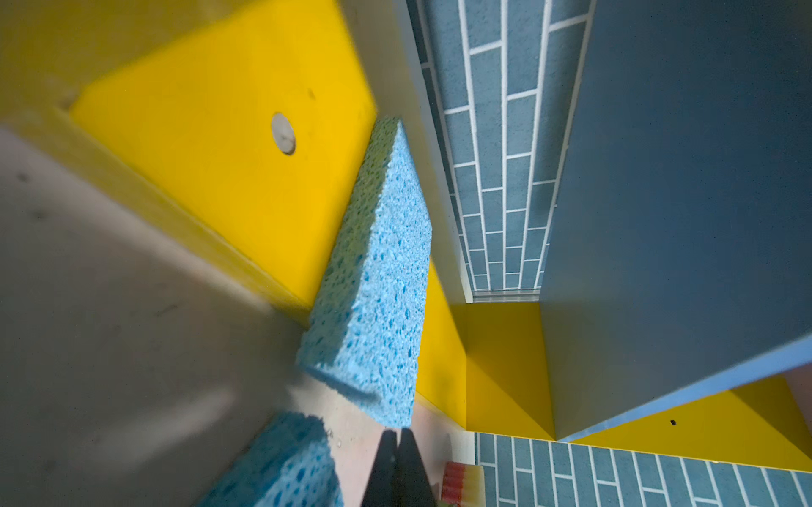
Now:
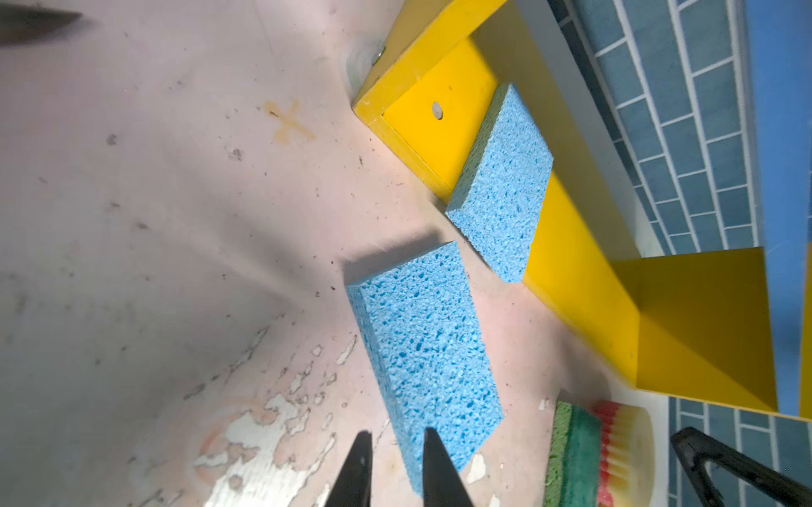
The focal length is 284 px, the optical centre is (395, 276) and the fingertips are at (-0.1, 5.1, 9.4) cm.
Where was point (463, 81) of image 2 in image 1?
[334, 91]
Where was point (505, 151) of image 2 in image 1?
[395, 227]
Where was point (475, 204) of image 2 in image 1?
[359, 345]
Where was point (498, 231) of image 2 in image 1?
[388, 369]
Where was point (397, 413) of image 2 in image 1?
out of view
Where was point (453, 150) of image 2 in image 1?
[315, 221]
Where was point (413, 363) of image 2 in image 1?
out of view
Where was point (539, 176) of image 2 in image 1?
[422, 255]
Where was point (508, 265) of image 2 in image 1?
[397, 415]
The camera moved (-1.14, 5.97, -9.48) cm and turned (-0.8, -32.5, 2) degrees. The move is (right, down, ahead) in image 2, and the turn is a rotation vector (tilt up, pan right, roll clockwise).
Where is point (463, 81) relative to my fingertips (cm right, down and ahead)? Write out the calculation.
Same point in image 1: (334, 91)
Lens distortion: small
Without the rotation = (334, 91) rotated by (0.8, 32.5, -2) degrees = (494, 78)
Parallax in x = 494 - 463 = 31 px
Pixels from centre = 494 - 395 = 99 px
Depth = (focal length * move right - pixels from centre * move ahead) / parallax = (284 * (-1.14) - 99 * (-9.48)) / 31 = (-323.76 - (-938.52)) / 31 = 614.76 / 31 = 19.8 cm
Right of the camera ~ 4.8 cm
Down from the camera ~ -12.7 cm
Offset = (right, down, depth) - fingertips = (4.8, -12.7, 19.8) - (-0.1, 5.1, 9.4) = (4.9, -17.8, 10.4) cm
Would closing now pinch that exact spot? no
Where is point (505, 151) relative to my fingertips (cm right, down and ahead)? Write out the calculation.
Same point in image 1: (395, 227)
Lens distortion: small
Without the rotation = (395, 227) rotated by (0.8, 32.5, -2) degrees = (574, 210)
Parallax in x = 574 - 505 = 69 px
Pixels from centre = 574 - 395 = 179 px
Depth = (focal length * move right - pixels from centre * move ahead) / parallax = (284 * (-1.14) - 179 * (-9.48)) / 69 = (-323.76 - (-1696.92)) / 69 = 1373.16 / 69 = 19.9 cm
Right of the camera ~ 7.8 cm
Down from the camera ~ -8.3 cm
Offset = (right, down, depth) - fingertips = (7.8, -8.3, 19.9) - (-0.1, 5.1, 9.4) = (7.9, -13.4, 10.5) cm
Would closing now pinch that exact spot? no
